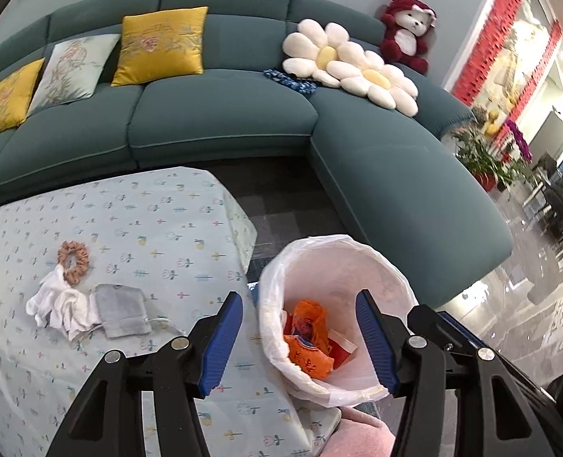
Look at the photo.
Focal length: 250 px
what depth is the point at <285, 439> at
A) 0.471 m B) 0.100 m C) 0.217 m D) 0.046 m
C)

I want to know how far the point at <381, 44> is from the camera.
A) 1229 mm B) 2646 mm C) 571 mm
A)

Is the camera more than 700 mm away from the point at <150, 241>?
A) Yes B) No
B)

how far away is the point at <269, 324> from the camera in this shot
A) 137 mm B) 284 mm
B)

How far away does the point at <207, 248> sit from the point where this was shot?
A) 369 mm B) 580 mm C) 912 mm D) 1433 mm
A)

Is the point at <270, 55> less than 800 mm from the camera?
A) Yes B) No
B)

